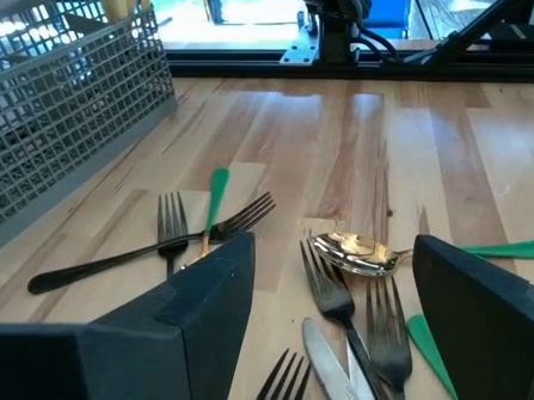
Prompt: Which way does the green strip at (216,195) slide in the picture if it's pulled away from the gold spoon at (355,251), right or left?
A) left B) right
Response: A

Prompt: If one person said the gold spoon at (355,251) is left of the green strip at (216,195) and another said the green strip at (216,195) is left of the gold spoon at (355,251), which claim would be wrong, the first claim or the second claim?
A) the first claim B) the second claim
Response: A

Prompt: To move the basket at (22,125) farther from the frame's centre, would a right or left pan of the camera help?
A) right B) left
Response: A

